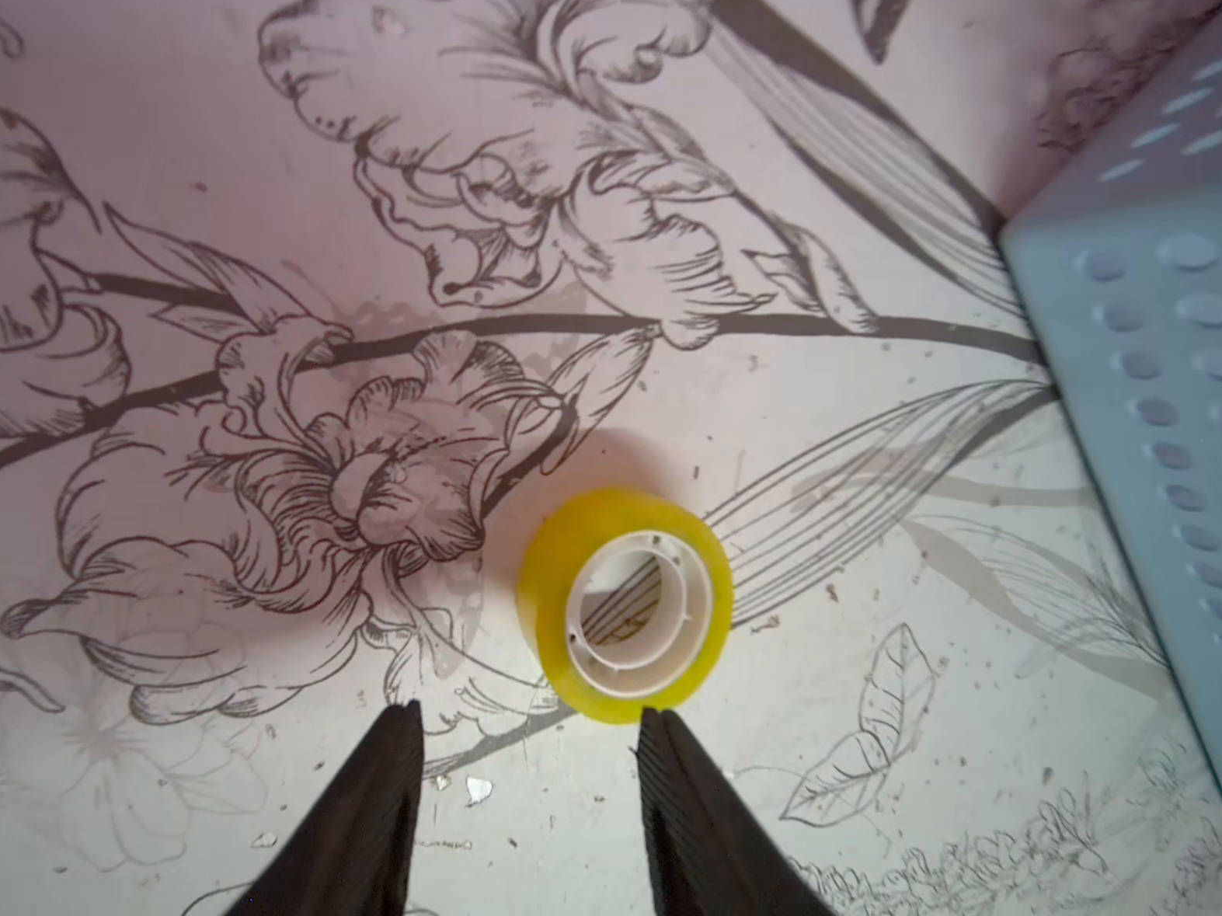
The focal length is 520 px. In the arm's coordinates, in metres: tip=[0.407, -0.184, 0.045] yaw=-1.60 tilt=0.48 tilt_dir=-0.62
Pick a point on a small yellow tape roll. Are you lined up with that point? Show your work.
Small yellow tape roll: at (623, 580)
Spot straight below the gripper: (496, 654)
Gap right in the image: about 0.033 m
Gap up in the image: about 0.014 m
Image right, in the arm's axes = (cos(yaw), sin(yaw)) = (cos(-1.60), sin(-1.60)) = (-0.029, -1.000)
Image up, in the arm's axes = (-sin(yaw), cos(yaw)) = (1.000, -0.029)
Move = gap right * image right + gap up * image up = 0.033 * (-0.029, -1.000) + 0.014 * (1.000, -0.029) = (0.013, -0.033) m
New position = tip + move = (0.407, -0.184) + (0.013, -0.033) = (0.420, -0.217) m
Length of the move = sqrt(0.013^2 + (-0.033)^2) = 0.035 m
Lined up (within 0.02 m)? 0.035 >= 0.02, so no
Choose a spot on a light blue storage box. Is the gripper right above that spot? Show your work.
Light blue storage box: at (1141, 260)
Spot straight below the gripper: (496, 654)
Gap right in the image: about 0.149 m
Gap up in the image: about 0.087 m
Image right, in the arm's axes = (cos(yaw), sin(yaw)) = (cos(-1.60), sin(-1.60)) = (-0.029, -1.000)
Image up, in the arm's axes = (-sin(yaw), cos(yaw)) = (1.000, -0.029)
Move = gap right * image right + gap up * image up = 0.149 * (-0.029, -1.000) + 0.087 * (1.000, -0.029) = (0.083, -0.152) m
New position = tip + move = (0.407, -0.184) + (0.083, -0.152) = (0.490, -0.336) m
Length of the move = sqrt(0.083^2 + (-0.152)^2) = 0.173 m
Lined up (within 0.02 m)? 0.173 >= 0.02, so no
